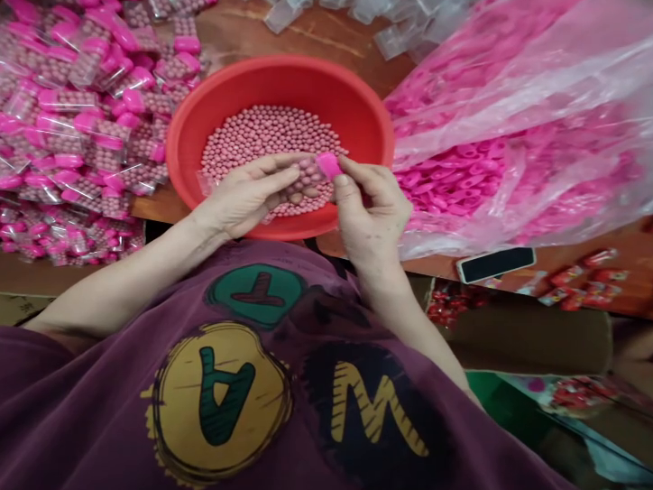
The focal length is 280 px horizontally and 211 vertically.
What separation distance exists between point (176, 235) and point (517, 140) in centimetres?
57.2

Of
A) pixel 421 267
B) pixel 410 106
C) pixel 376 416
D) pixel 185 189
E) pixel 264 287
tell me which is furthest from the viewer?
pixel 421 267

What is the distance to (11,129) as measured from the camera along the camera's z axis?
28.3cm

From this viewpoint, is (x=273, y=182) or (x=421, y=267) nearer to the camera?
(x=273, y=182)

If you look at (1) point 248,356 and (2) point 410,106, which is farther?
(2) point 410,106

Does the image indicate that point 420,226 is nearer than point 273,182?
No

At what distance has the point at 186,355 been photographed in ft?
0.455

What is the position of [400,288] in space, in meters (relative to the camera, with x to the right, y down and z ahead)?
(0.067, 0.056, 0.315)

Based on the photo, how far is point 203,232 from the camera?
25.9cm

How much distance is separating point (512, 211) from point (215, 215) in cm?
54.9

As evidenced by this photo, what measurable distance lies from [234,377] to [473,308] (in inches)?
50.85

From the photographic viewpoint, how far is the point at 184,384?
0.127m

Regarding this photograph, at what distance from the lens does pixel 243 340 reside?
17.1 cm

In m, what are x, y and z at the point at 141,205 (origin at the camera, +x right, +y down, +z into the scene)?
(-0.336, -0.098, 0.453)

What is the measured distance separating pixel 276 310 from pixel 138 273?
0.486ft

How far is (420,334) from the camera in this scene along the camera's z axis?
0.324 metres

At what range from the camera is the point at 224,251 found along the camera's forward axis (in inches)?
13.58

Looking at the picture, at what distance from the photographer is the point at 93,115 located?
1.016 ft

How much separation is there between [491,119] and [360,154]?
0.166m

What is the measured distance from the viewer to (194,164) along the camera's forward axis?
0.435 metres

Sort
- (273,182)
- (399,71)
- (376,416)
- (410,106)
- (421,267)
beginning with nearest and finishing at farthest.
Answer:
(376,416) < (273,182) < (410,106) < (399,71) < (421,267)

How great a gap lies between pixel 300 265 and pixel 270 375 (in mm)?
142

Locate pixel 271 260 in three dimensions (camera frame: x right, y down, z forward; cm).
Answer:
(-5.5, 2.0, 28.1)
